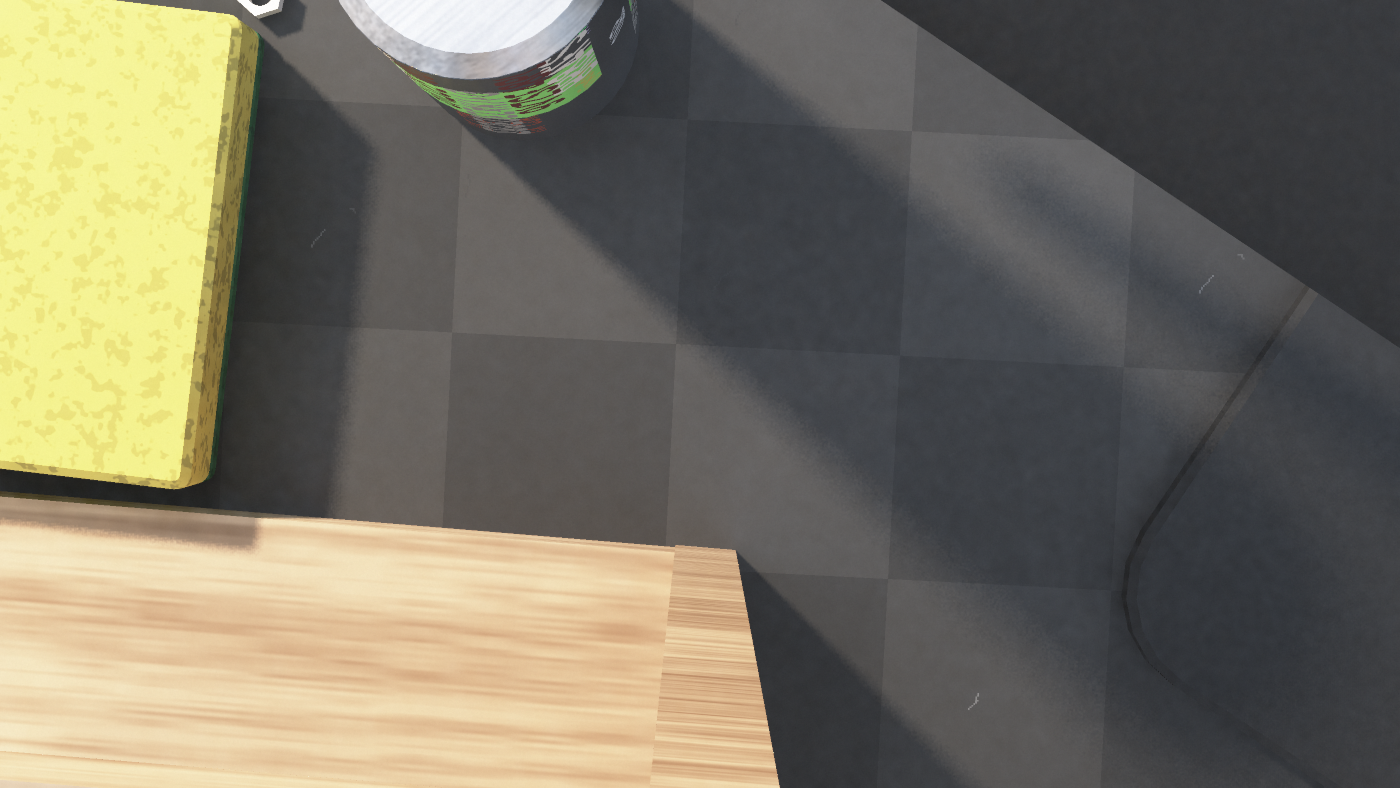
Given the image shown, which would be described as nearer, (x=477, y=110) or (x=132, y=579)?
(x=477, y=110)

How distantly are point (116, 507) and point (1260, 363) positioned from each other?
0.862 feet

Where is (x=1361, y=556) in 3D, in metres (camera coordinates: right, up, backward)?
(0.151, -0.037, -0.533)

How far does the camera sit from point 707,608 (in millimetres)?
419

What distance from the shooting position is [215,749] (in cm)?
53.0

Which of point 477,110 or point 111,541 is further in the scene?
point 111,541

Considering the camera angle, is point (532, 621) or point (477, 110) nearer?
point (477, 110)

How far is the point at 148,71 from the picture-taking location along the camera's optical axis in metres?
0.511

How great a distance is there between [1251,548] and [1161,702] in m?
0.042

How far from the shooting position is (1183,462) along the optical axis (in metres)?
0.542

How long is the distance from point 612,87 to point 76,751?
0.634 feet

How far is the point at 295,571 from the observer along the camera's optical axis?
52.9cm

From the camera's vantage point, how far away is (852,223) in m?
0.541

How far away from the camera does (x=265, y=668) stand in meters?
0.529

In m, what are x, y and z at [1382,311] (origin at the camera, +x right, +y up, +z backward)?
(0.128, 0.015, -0.437)

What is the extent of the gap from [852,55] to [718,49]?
0.031m

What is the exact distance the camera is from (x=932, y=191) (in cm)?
54.1

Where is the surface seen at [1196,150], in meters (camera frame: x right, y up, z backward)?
(0.087, 0.042, -0.406)

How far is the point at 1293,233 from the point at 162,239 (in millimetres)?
243

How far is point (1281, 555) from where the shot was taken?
533 millimetres
